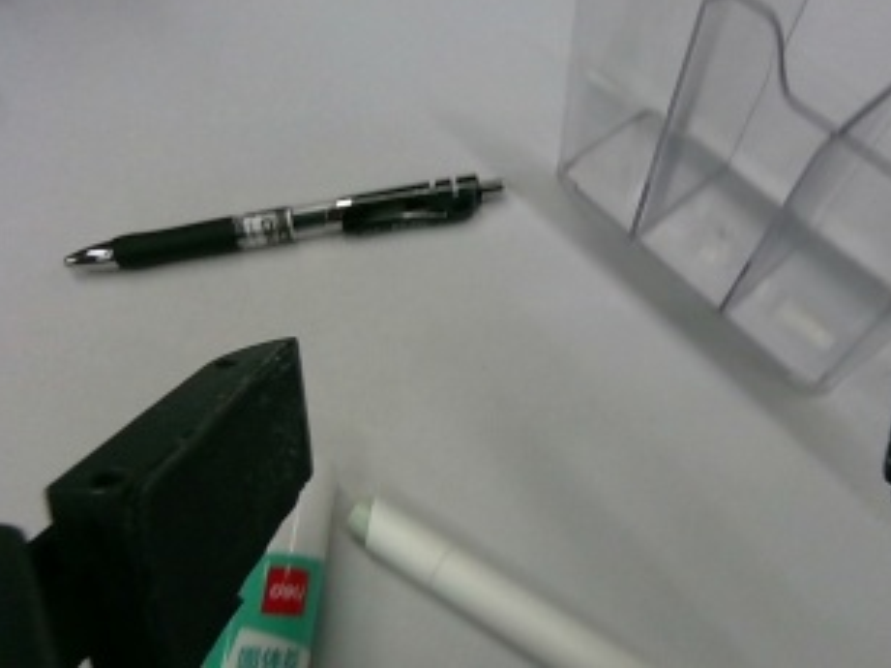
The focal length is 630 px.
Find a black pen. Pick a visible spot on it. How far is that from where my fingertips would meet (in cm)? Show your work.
Where the fingertips would meet: pixel (588, 355), depth ~ 11.2 cm
Black pen: pixel (433, 201), depth ~ 22.3 cm
Ahead = object depth - fingertip depth = 22.3 - 11.2 = 11.1 cm
Right of the fingertips ~ -4.6 cm
Down from the fingertips ~ -4.8 cm
Distance = sqrt(ahead**2 + right**2 + down**2) = sqrt(11.1**2 + (-4.6)**2 + (-4.8)**2) = 12.9 cm
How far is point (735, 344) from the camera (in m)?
0.213
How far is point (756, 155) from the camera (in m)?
0.162
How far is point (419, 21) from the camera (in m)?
0.284
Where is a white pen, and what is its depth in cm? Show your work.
Pixel: (465, 582)
Edge pixels: (479, 619), (503, 579)
Apparent size = sqrt((503 - 479)**2 + (619 - 579)**2) = 47 px
True size ~ 1.2 cm
Distance = focal length * true size / apparent size = 630 * 1.2 / 47 = 16.1 cm
